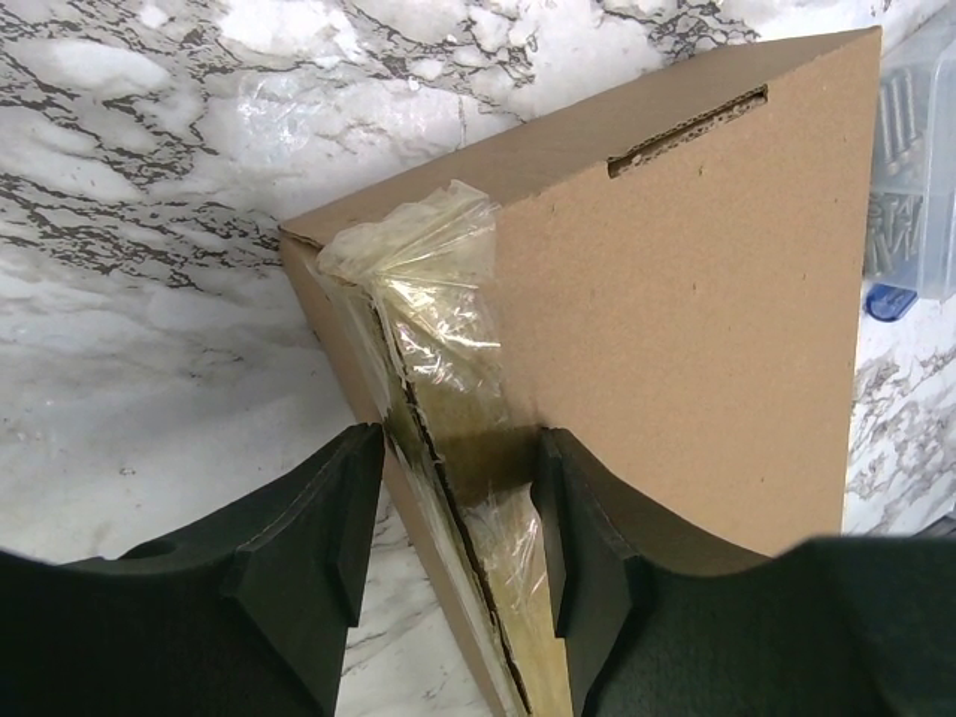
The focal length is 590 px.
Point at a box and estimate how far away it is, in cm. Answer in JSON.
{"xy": [911, 227], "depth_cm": 31.5}
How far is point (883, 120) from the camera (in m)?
0.302
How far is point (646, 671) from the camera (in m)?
0.061
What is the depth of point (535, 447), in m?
0.139
